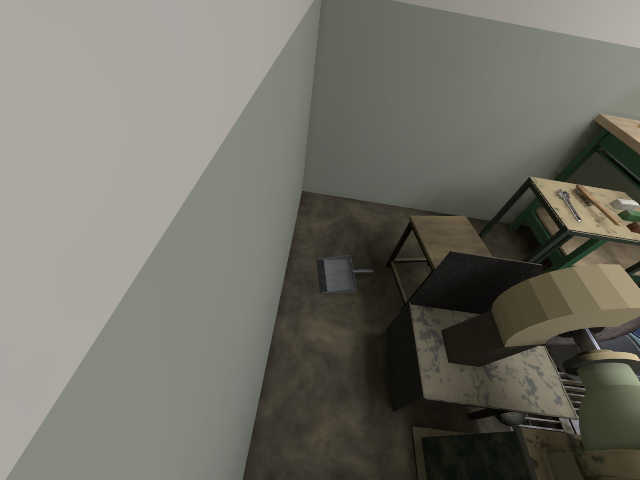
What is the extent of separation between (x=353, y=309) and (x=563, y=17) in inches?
68.29

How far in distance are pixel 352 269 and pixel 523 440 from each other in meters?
1.030

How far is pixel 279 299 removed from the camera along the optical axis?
1474mm

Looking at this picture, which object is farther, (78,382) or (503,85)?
(503,85)

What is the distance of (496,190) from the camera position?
1966mm

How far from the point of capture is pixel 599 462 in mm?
614

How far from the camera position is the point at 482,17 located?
1252 mm

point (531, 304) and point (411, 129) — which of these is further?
point (411, 129)

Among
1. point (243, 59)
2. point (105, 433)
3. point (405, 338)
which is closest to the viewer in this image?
point (105, 433)

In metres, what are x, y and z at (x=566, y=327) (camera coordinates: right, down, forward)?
(0.718, 0.255, 0.769)

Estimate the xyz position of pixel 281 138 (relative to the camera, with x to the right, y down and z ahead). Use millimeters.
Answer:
(-101, -267, 696)

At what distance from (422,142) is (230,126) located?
1704 mm

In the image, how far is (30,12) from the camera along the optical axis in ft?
0.309

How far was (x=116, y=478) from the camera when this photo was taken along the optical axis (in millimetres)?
189

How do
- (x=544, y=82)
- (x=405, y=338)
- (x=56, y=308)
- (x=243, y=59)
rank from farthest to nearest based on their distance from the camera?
(x=544, y=82) → (x=405, y=338) → (x=243, y=59) → (x=56, y=308)

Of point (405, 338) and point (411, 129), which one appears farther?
point (411, 129)

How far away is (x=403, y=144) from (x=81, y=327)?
1.885 m

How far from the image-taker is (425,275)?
1732mm

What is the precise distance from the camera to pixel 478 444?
0.913m

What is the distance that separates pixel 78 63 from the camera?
0.115m

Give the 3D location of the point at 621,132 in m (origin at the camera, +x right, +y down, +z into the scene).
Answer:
(1.584, -0.565, 1.387)

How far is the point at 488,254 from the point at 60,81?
4.998 ft

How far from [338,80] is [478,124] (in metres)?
0.898
